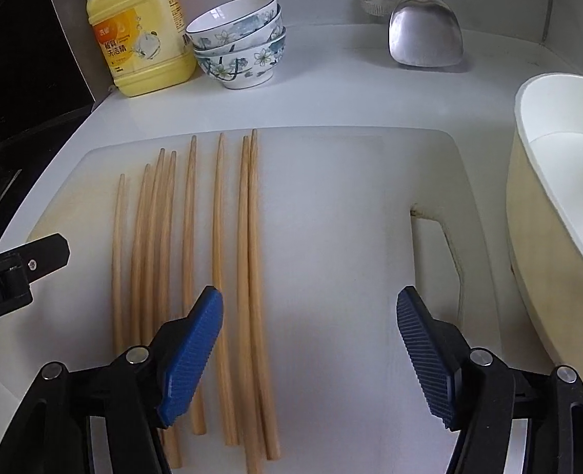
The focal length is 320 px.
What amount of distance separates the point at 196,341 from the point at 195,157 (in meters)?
0.198

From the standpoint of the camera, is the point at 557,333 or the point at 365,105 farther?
the point at 365,105

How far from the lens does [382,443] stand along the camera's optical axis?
0.383 feet

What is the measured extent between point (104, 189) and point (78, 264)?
0.086 metres

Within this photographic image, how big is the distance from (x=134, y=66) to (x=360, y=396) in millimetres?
489

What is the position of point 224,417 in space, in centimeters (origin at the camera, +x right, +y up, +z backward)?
(-3.3, -8.7, -13.2)

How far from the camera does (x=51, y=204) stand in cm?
27.3

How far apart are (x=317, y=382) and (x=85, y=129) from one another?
0.494 m

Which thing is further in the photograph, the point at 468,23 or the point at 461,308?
the point at 468,23

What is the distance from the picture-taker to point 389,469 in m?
0.109

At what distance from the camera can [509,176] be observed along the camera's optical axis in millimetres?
160

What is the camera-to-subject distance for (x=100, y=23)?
31.4 cm

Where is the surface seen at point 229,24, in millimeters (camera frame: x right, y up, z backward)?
(-69, 222, -273)

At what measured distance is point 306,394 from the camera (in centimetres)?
13.7

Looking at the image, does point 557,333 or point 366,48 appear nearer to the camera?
point 557,333

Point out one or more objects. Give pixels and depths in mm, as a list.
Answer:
- white cutting board (349, 203): 204 mm
- steel spatula (426, 34): 295 mm
- yellow detergent bottle (144, 28): 332 mm
- tilted cream holder (549, 259): 103 mm

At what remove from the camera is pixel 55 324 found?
0.591 ft

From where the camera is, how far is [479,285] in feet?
0.511
